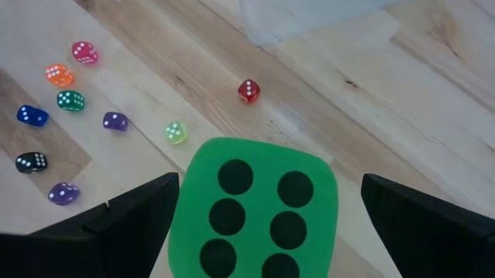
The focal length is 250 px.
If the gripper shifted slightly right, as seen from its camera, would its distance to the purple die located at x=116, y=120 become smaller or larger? larger
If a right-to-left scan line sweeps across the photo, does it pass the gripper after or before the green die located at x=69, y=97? before
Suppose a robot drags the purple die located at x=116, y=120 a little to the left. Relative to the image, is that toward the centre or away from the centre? away from the centre
